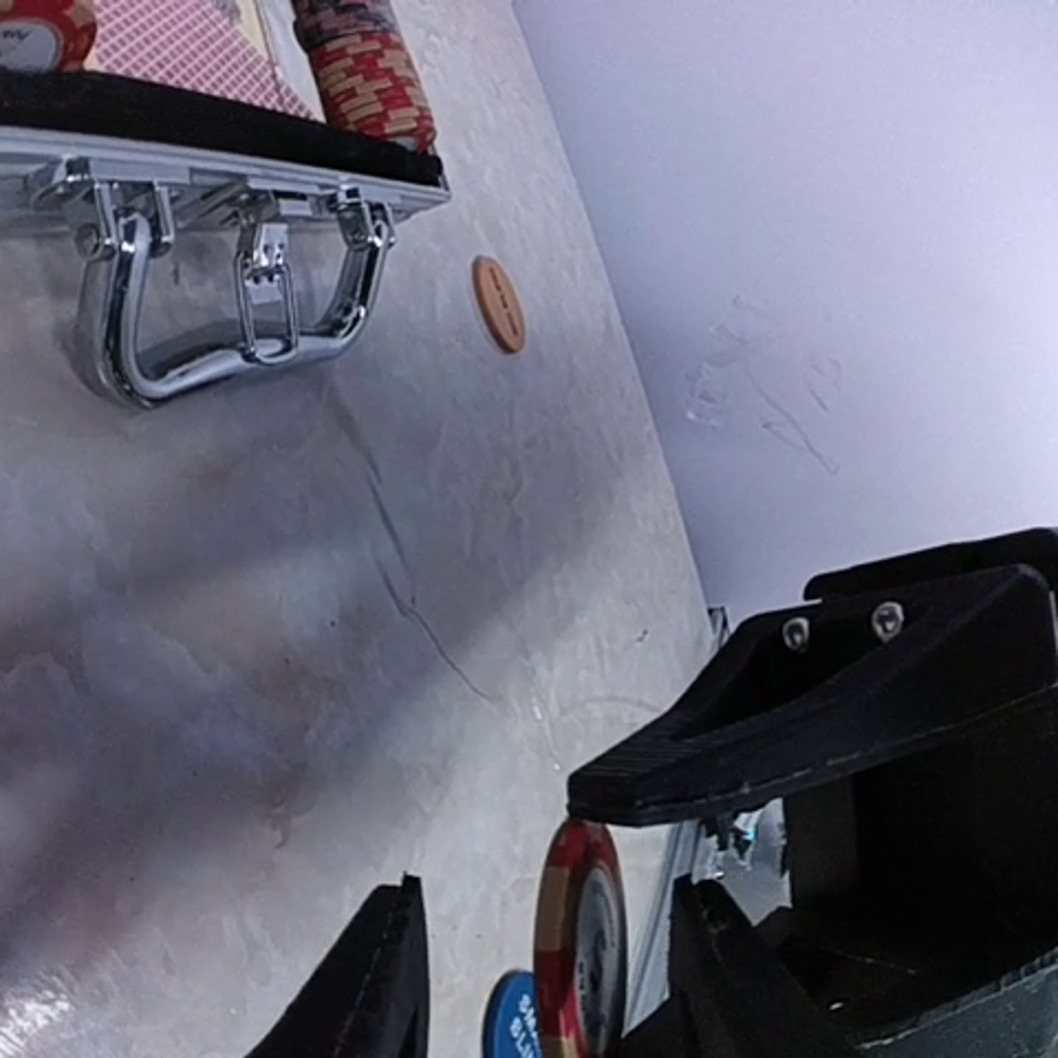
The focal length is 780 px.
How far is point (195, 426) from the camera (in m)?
0.157
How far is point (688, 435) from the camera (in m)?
0.740
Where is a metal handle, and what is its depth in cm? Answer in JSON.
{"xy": [142, 375], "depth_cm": 12.9}
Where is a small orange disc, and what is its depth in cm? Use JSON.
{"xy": [499, 303], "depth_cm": 35.5}
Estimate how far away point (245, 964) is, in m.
0.128
